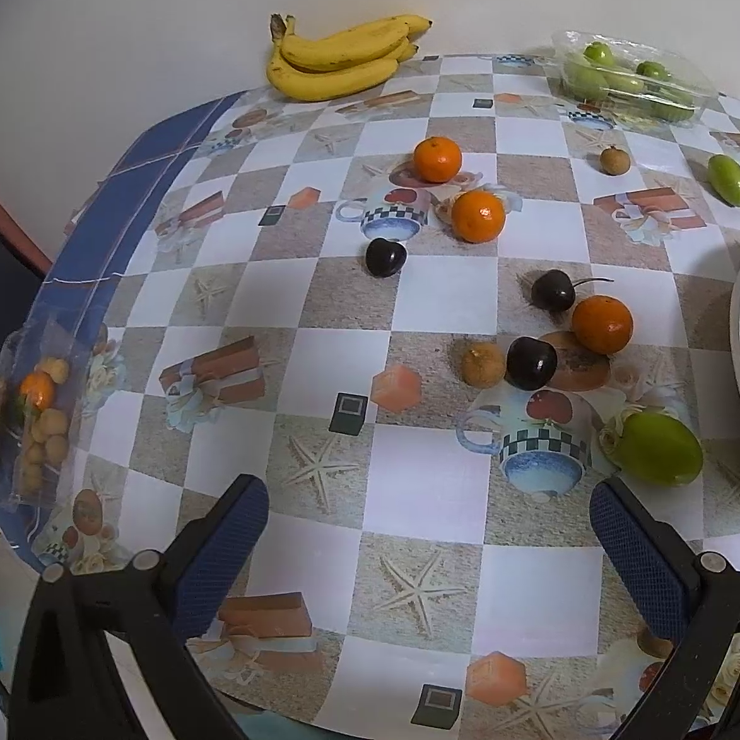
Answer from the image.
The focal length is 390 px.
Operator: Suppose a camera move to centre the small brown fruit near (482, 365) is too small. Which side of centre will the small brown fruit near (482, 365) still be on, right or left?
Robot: right
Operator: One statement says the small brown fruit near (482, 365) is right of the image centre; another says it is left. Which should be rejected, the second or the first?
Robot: the second
